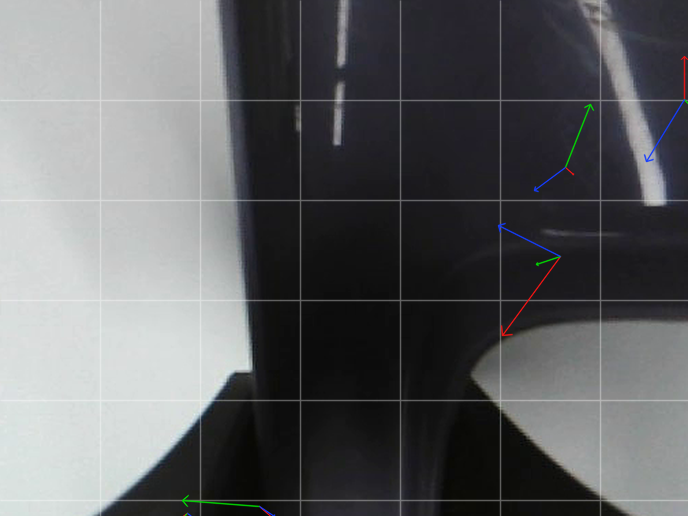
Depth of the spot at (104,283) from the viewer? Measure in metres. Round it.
0.17 m
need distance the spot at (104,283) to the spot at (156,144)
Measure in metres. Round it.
0.03 m
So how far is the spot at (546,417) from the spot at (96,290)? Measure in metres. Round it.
0.10 m
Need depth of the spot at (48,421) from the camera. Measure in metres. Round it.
0.19 m
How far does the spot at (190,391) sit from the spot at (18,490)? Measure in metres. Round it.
0.06 m
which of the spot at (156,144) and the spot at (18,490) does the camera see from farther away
the spot at (18,490)
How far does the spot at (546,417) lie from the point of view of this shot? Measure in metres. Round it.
0.17 m
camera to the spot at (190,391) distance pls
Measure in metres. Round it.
0.18 m
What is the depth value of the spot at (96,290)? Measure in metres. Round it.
0.17 m
